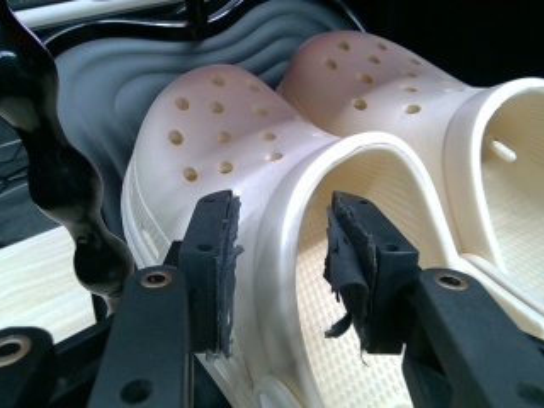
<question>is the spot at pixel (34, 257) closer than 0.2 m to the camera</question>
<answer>Nope.</answer>
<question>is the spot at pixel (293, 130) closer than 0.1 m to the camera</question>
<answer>Nope.</answer>
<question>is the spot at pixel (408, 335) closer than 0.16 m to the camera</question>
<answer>Yep.</answer>
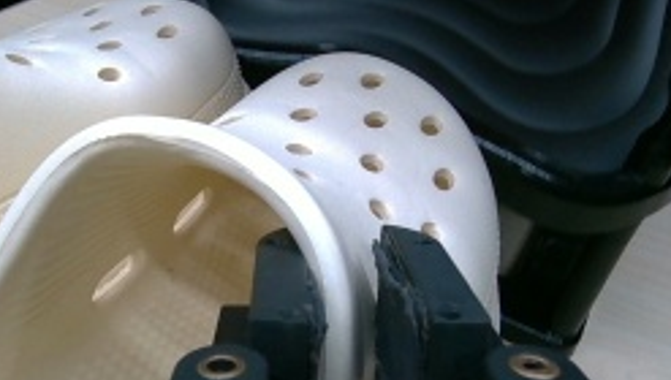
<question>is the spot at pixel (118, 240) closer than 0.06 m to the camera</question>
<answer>Nope.</answer>
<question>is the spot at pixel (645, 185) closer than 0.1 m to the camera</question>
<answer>Nope.</answer>
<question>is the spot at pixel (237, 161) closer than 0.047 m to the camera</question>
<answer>Nope.</answer>
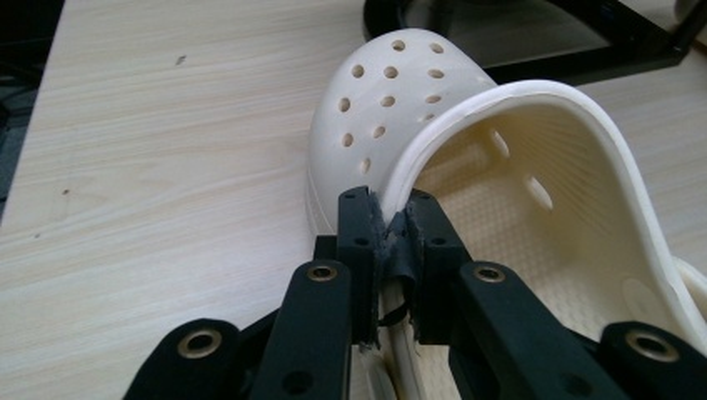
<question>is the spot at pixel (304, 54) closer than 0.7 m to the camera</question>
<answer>Yep.</answer>
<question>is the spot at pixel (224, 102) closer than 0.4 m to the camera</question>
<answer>Yep.</answer>
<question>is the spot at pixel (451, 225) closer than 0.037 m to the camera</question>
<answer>Nope.</answer>
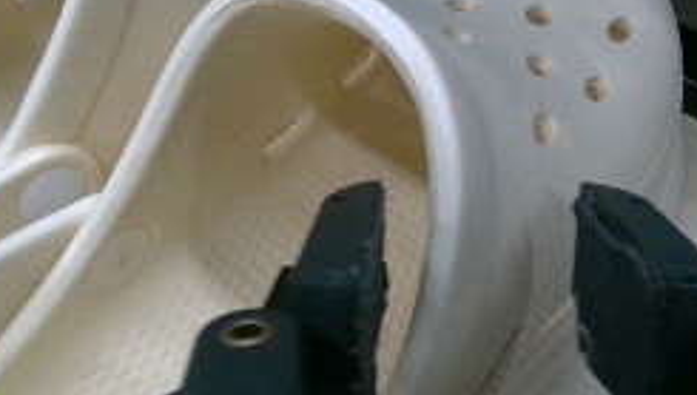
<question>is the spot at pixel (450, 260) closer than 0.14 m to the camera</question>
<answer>Yep.</answer>
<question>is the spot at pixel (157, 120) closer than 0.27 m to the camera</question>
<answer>Yep.</answer>
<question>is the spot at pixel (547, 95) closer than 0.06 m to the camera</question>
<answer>Nope.</answer>
